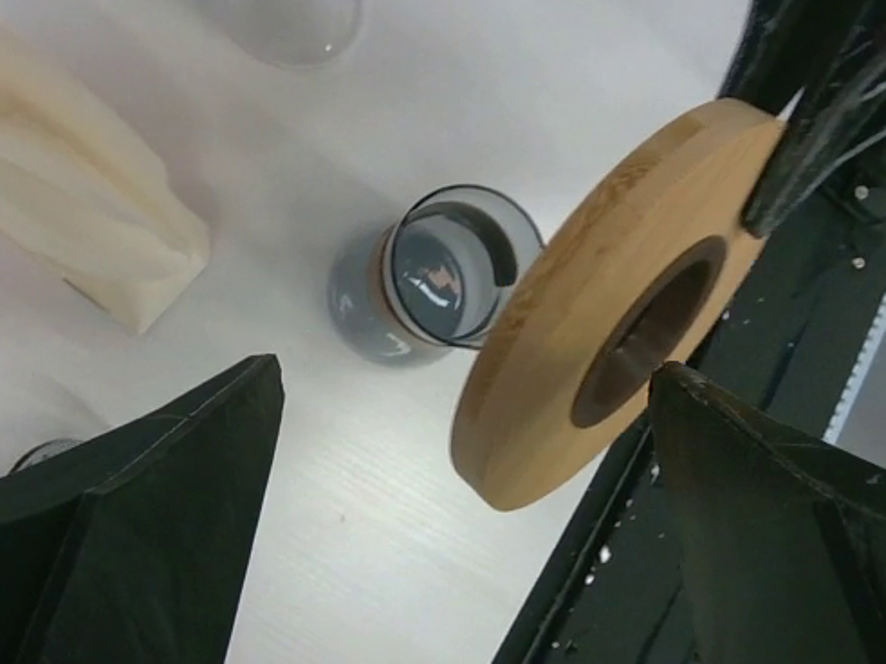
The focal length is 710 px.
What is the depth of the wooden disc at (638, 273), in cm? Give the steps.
Physical size ≈ 10.4 cm
Edges: (471, 483), (766, 114)
Size in the image = √((766 − 471)² + (483 − 114)²) = 472 px
Depth = focal length × physical size ÷ size in the image = 710 × 10.4 ÷ 472 = 15.6 cm
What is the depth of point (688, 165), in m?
0.137
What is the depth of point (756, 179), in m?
0.166
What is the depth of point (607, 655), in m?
0.442
